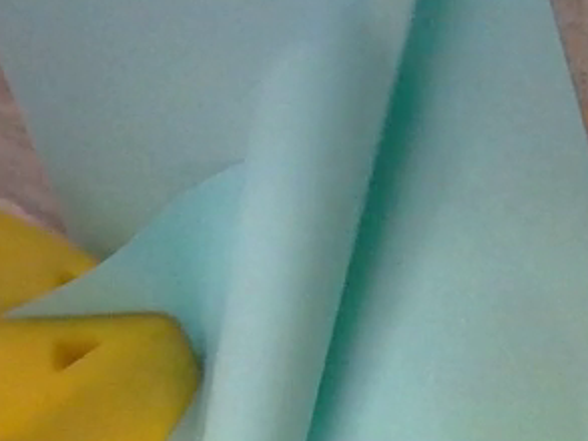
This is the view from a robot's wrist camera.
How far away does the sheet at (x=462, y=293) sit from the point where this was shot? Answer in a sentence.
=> The estimated depth of the sheet at (x=462, y=293) from the camera is 0.079m.
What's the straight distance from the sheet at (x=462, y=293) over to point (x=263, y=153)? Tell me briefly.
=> Straight-line distance, the sheet at (x=462, y=293) to point (x=263, y=153): 0.030m.
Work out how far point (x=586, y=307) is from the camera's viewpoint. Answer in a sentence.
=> The depth of point (x=586, y=307) is 0.068m.
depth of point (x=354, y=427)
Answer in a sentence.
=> The range from the camera to point (x=354, y=427) is 0.099m.
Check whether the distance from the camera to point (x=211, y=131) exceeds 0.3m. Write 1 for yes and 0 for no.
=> 0
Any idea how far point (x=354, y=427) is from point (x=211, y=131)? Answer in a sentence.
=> Measured in 3D, the distance from point (x=354, y=427) to point (x=211, y=131) is 0.042m.
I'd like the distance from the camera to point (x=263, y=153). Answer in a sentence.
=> Along the camera's viewing axis, point (x=263, y=153) is 0.094m out.
